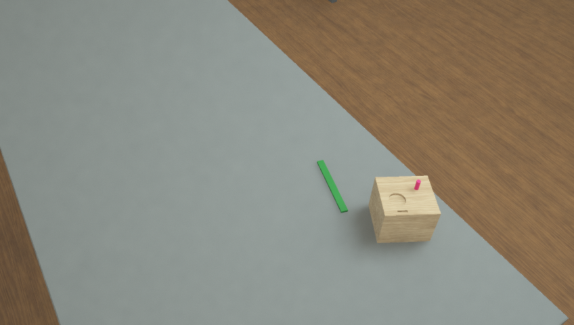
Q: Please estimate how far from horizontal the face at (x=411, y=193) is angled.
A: Approx. 0°
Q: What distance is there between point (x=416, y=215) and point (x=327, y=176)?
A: Approx. 21.4 centimeters
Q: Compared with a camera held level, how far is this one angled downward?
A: Approx. 46°
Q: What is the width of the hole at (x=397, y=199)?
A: Approx. 3.0 centimeters
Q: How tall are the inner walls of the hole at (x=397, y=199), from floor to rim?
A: Approx. 0.4 centimeters
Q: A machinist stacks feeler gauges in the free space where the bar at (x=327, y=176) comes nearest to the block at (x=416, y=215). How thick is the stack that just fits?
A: Approx. 4.2 centimeters
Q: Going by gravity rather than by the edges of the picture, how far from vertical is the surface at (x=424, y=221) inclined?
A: Approx. 0°
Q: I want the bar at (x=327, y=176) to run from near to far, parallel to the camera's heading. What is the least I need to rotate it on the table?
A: Approx. 19°
